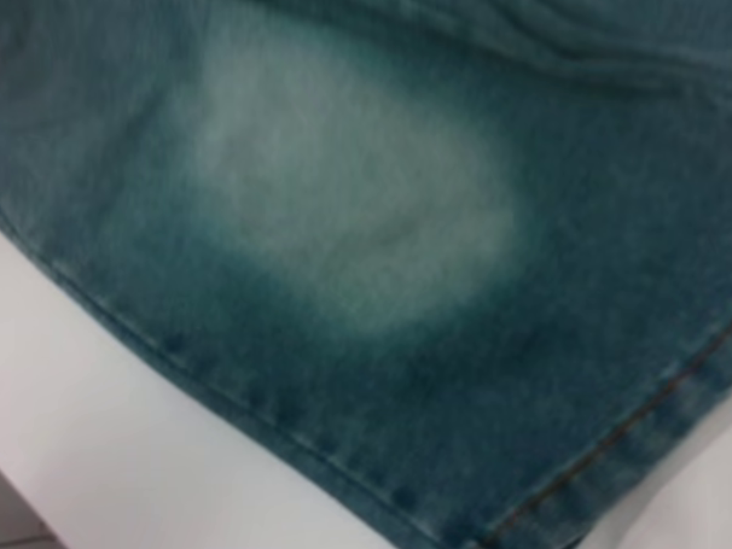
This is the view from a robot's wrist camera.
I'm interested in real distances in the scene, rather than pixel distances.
distance pixel x=425, y=531 to pixel x=52, y=110: 29 cm
distance pixel x=103, y=338 to pixel x=146, y=407: 4 cm
distance pixel x=112, y=46 to pixel x=265, y=521: 25 cm
measured depth of pixel x=265, y=521: 28 cm
pixel x=425, y=531 z-depth: 25 cm
